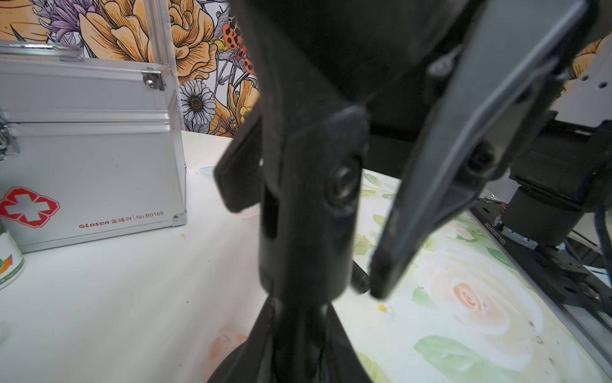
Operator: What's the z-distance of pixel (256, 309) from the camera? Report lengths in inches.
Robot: 7 in.
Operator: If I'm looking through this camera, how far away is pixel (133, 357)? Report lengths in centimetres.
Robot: 15 cm.
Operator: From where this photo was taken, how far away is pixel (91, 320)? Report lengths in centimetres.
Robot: 17 cm.
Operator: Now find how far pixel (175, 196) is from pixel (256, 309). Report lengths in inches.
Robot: 6 in.
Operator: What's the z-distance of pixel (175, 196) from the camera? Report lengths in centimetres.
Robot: 25 cm.
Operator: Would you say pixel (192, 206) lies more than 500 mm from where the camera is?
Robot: No.
